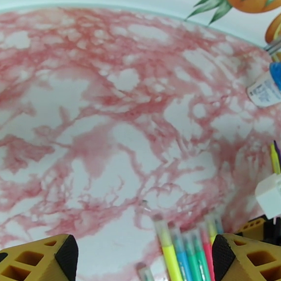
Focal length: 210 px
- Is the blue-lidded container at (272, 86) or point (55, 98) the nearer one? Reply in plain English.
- It's point (55, 98).
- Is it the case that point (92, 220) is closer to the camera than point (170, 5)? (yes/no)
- Yes
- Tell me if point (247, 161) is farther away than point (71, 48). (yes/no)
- Yes
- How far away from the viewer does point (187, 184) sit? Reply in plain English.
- That's 29.2 cm.
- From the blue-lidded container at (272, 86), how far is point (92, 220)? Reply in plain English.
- approx 41.4 cm
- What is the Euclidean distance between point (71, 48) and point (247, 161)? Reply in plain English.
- It's about 36.9 cm.
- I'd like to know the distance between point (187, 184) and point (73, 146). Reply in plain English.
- Around 16.6 cm.
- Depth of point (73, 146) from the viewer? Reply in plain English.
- 24.3 cm from the camera.
